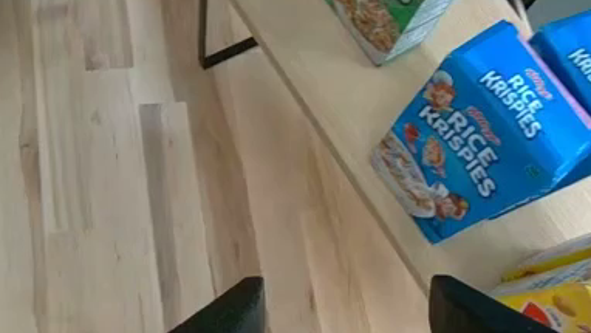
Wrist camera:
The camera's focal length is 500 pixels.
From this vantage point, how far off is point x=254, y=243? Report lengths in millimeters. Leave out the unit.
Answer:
452
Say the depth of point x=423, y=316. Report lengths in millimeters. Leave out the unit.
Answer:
454
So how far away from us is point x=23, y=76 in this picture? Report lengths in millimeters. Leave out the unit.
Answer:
472
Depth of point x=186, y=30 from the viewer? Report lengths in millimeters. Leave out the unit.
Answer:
520
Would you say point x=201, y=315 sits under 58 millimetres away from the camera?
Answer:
no
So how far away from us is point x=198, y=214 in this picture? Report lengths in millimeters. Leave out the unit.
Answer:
453
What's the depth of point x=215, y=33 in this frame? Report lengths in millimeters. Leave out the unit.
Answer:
526
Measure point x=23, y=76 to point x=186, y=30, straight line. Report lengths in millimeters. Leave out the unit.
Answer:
157
